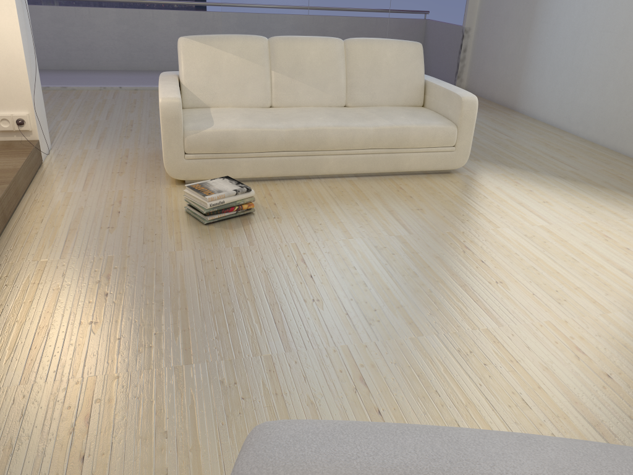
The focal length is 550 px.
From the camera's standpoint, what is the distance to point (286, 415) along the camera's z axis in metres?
1.75

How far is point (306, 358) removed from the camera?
201cm

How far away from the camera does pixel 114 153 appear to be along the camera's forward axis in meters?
4.08

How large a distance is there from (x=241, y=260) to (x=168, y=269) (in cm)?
35

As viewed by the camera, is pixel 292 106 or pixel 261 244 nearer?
pixel 261 244

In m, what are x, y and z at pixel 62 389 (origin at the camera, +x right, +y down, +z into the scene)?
(-0.84, 0.50, 1.81)

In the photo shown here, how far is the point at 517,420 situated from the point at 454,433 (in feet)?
4.41

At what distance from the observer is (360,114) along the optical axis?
3.95 meters

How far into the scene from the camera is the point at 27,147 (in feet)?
11.7

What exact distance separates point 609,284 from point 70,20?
6651 mm

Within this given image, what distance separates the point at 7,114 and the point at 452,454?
3887 mm

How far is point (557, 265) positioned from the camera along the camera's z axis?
279 centimetres

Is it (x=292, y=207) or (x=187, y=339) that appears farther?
(x=292, y=207)

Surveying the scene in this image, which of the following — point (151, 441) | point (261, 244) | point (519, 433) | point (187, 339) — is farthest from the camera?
point (261, 244)

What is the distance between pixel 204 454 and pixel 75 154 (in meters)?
3.08

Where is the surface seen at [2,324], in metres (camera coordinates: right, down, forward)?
(-1.21, 0.33, 2.11)

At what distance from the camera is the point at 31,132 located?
3.70 m

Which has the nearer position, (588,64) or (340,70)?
(340,70)

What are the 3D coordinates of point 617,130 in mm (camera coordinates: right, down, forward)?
(2632, -937, 4788)

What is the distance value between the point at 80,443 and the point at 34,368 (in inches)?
16.7

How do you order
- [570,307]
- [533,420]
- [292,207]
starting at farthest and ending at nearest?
[292,207]
[570,307]
[533,420]

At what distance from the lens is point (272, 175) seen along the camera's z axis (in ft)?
12.1

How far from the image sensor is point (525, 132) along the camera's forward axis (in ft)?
17.4
